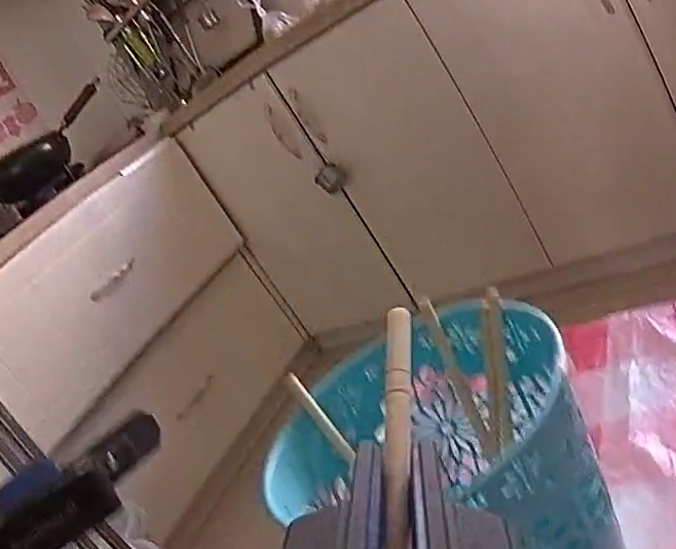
(1) Say which is nearer to the lens: the spot at pixel (x=558, y=30) or the spot at pixel (x=241, y=8).
A) the spot at pixel (x=558, y=30)
B) the spot at pixel (x=241, y=8)
Solution: A
(2) Say which is nearer to the lens: the spot at pixel (x=558, y=527) or the spot at pixel (x=270, y=359).
A) the spot at pixel (x=270, y=359)
B) the spot at pixel (x=558, y=527)
Solution: B
(3) Say which is nearer to the lens: the spot at pixel (x=426, y=62) or the spot at pixel (x=254, y=377).
A) the spot at pixel (x=254, y=377)
B) the spot at pixel (x=426, y=62)
Solution: B
(4) Now find how far the spot at pixel (x=254, y=377) is from the spot at pixel (x=558, y=30).
A) 4 ft
B) 9 ft
C) 6 ft
D) 15 ft
Solution: A
